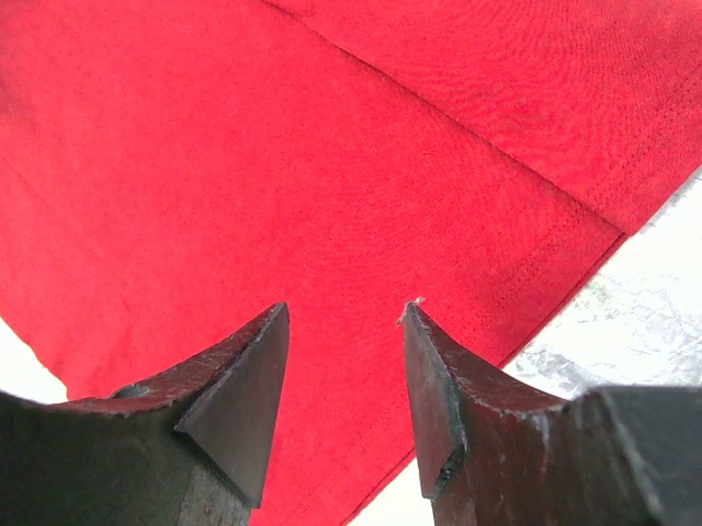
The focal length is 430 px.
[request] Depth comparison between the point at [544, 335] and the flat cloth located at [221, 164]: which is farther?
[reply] flat cloth located at [221, 164]
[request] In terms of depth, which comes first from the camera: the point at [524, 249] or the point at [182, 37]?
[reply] point at [524, 249]
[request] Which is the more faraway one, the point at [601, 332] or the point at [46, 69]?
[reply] point at [46, 69]
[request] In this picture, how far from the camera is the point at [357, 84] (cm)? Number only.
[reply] 22.4
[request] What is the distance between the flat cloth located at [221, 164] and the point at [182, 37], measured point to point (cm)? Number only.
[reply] 8.1
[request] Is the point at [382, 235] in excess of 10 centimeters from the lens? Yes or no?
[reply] Yes
